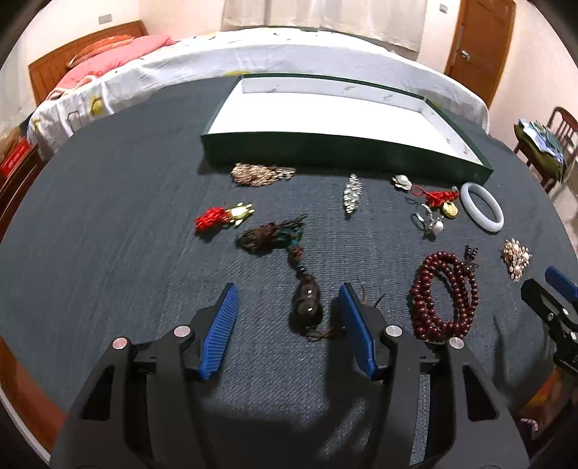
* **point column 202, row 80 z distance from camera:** 17.7 inches
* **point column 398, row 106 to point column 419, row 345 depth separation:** 9.9 inches
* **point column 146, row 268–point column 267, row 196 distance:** 4.2 inches
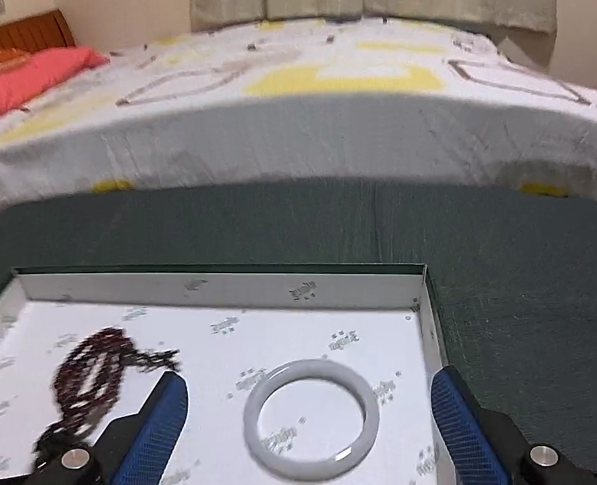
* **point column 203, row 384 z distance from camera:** 8.4 inches
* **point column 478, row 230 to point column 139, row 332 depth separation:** 3.5 inches
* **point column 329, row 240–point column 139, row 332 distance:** 7.0 inches
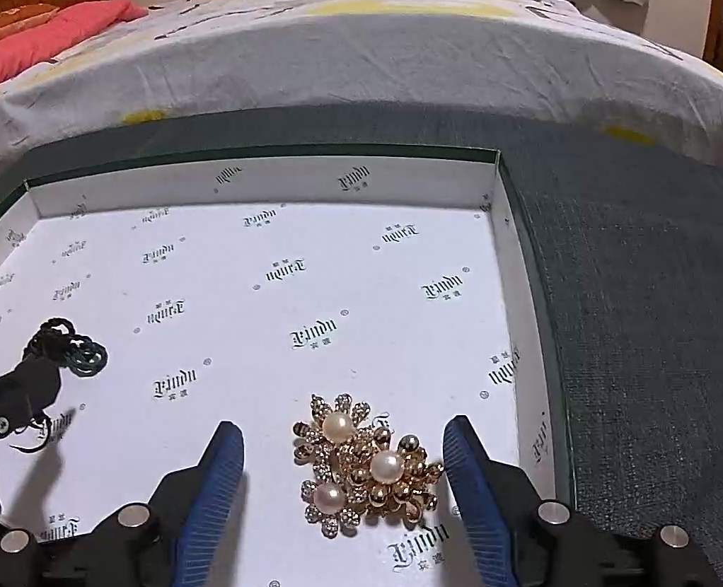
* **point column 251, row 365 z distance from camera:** 6.3 inches
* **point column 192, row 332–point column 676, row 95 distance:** 19.9 inches
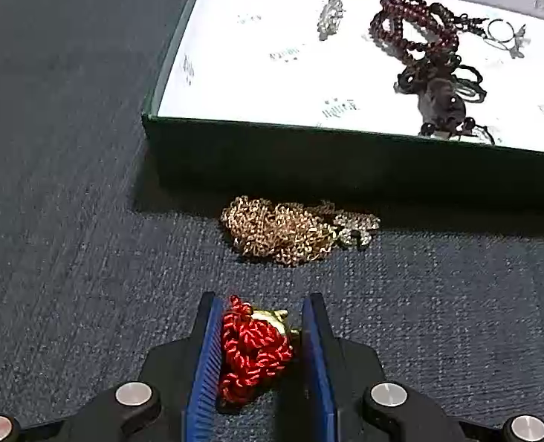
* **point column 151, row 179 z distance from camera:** 6.6 inches
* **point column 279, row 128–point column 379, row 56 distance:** 4.7 inches
